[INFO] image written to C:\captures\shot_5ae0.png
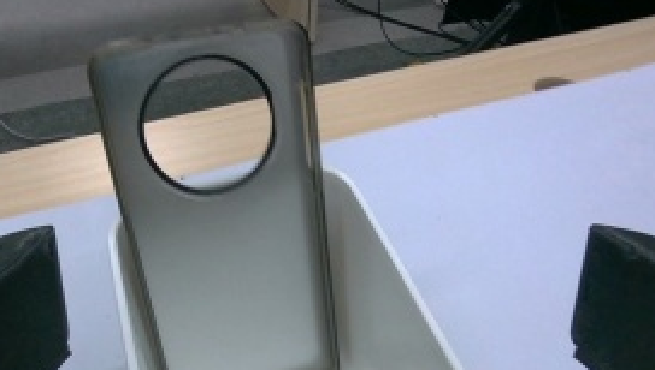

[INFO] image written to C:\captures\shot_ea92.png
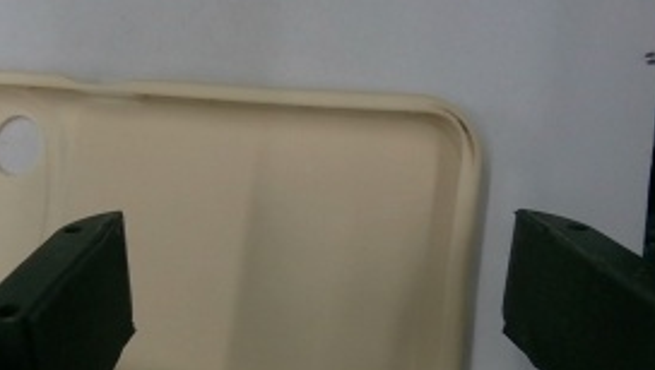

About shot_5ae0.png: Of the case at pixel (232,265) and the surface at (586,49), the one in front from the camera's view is the case at pixel (232,265).
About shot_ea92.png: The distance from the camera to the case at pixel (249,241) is fourteen centimetres.
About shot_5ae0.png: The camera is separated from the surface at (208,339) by twenty-one centimetres.
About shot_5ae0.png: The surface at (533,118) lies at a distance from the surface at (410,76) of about twelve centimetres.
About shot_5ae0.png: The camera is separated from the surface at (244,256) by twenty-one centimetres.
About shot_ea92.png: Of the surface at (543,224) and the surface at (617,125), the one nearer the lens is the surface at (543,224).
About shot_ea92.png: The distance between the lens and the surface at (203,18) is fifteen centimetres.
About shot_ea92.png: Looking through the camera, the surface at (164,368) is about fourteen centimetres away.
